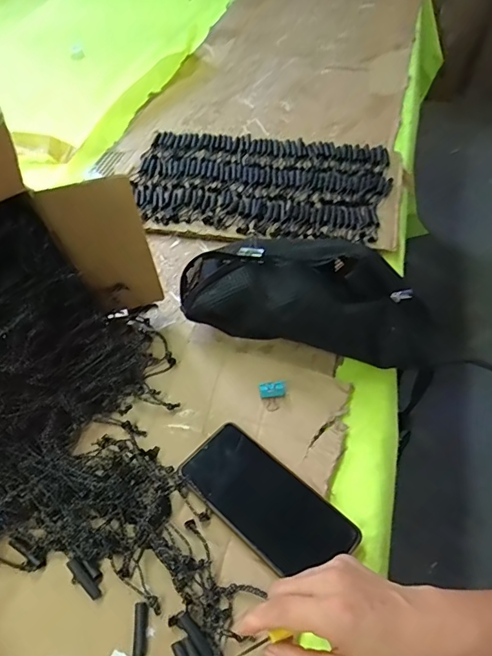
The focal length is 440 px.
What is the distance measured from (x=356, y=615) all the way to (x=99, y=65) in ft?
3.78

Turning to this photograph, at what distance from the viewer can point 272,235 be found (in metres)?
0.62

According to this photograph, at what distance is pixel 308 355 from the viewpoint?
503mm

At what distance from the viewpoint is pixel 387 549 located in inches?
14.92

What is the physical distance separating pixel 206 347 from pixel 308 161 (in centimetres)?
38.1

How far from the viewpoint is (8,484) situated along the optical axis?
37.4 centimetres

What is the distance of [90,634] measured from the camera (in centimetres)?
32.4

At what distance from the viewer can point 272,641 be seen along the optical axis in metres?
0.27

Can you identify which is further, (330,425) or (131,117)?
(131,117)

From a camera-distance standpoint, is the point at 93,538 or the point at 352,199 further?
the point at 352,199

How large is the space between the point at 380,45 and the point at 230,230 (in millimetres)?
703

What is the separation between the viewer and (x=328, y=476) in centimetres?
40.9

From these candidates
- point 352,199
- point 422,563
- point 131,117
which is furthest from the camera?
point 422,563

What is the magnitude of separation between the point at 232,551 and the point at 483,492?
981 millimetres

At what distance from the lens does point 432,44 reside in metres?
1.42

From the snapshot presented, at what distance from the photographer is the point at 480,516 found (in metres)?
1.09

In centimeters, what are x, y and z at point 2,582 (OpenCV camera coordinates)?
(-20.3, 21.3, 34.6)

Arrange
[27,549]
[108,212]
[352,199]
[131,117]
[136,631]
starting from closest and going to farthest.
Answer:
[136,631]
[27,549]
[108,212]
[352,199]
[131,117]

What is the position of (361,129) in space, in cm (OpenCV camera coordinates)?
(19.9, -33.6, 79.6)

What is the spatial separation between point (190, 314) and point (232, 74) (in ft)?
2.25

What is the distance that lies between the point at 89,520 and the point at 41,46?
1140 mm

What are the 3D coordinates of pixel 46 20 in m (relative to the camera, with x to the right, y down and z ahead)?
(-0.501, -0.763, 1.177)

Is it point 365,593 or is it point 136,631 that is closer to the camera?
point 365,593
